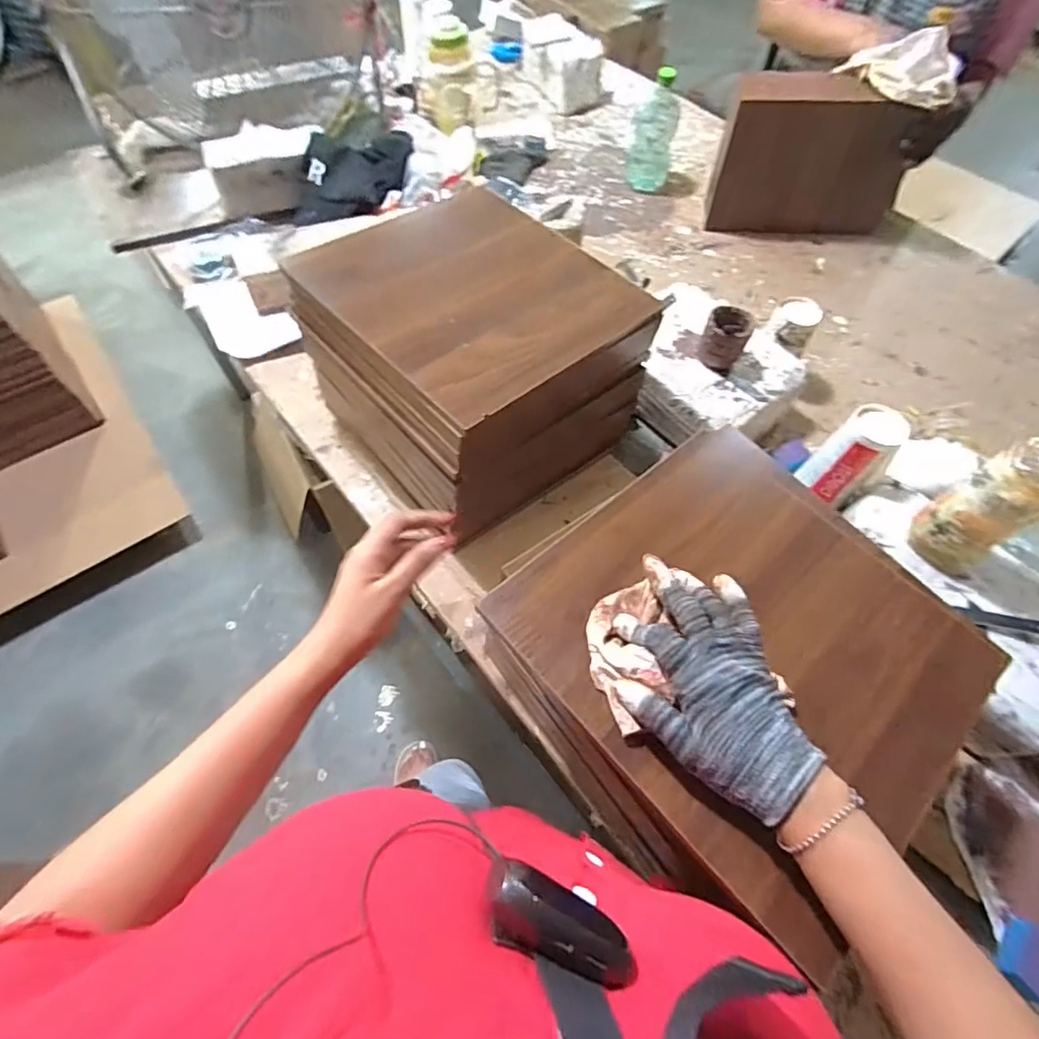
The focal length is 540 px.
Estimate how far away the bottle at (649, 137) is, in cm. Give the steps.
Edges: (666, 65), (641, 193)
Physical size ≈ 26.4 cm
Apparent size = √((666 - 641)² + (193 - 65)²) = 130 px
Distance = focal length · physical size / apparent size = 540 · 26.4 / 130 = 109.7 cm
